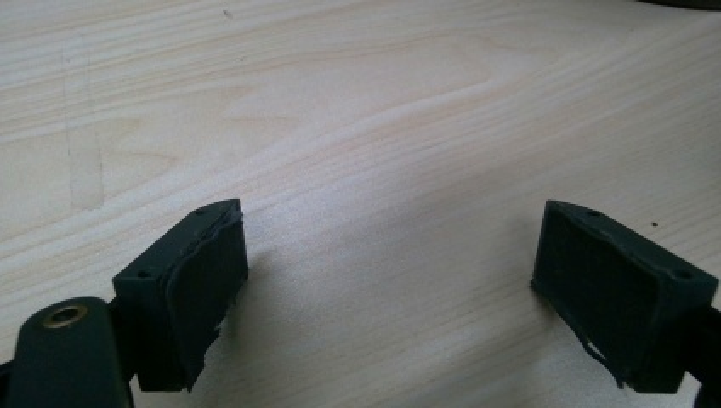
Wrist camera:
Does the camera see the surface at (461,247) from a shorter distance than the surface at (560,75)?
Yes.
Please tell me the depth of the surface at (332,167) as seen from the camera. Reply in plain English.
Close to 130 mm.
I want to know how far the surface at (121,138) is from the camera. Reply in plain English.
I'd say 129 mm.
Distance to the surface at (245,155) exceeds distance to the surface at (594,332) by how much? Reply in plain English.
By about 49 mm.
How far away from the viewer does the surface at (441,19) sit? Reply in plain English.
Approximately 166 mm.
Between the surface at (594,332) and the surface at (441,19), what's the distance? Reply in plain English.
Best guess: 142 mm.
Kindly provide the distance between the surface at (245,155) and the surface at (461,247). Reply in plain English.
Roughly 80 mm.
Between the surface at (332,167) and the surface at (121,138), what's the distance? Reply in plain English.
~75 mm
